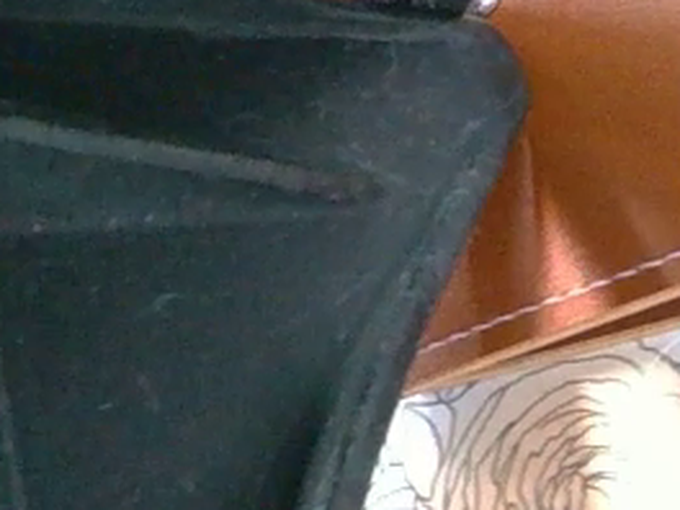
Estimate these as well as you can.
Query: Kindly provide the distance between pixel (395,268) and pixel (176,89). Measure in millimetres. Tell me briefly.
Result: The distance is about 27 mm.
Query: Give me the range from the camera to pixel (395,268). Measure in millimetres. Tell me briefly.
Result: The depth is 107 mm.
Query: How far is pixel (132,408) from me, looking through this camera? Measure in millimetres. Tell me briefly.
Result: It's 87 mm away.
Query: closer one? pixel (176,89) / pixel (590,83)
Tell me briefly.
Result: It looks like pixel (176,89) is nearer.
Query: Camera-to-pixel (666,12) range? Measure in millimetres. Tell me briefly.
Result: I'd say 128 mm.
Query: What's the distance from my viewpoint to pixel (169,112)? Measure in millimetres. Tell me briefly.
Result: Looks like 102 mm.
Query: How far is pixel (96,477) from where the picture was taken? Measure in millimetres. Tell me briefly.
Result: About 83 mm from the camera.
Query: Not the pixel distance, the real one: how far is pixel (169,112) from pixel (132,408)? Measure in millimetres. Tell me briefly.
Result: Looks like 29 mm.
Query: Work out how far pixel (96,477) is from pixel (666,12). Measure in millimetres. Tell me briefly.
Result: Around 85 mm.
